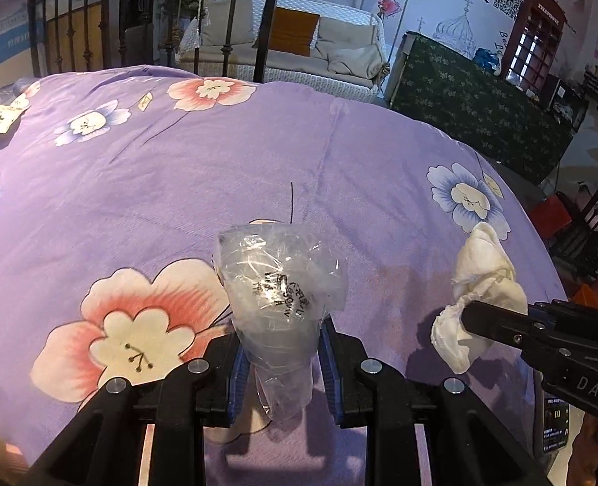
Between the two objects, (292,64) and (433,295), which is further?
(292,64)

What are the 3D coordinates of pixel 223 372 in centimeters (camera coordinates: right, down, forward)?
(-2.2, 3.8, 7.3)

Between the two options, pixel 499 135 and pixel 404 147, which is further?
pixel 499 135

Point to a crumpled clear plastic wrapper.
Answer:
[281, 294]

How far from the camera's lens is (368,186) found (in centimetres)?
31.2

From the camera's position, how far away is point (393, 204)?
301 mm

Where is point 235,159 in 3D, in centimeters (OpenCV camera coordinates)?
(-7.1, -9.3, 29.5)

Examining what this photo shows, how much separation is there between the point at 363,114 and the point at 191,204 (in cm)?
32.6

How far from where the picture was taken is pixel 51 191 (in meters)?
0.212

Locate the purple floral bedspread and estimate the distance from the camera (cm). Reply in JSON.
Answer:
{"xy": [331, 159], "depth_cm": 33.1}

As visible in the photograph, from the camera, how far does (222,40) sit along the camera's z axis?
4.337 feet

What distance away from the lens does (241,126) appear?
0.347 meters

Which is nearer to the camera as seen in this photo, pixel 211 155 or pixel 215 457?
pixel 215 457

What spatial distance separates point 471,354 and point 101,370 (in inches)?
8.45

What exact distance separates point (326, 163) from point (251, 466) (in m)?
0.308

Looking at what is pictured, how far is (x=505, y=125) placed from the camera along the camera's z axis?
1791mm

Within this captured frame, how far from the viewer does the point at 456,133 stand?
1.994 metres

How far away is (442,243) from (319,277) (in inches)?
9.08

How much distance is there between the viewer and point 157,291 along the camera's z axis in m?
0.165
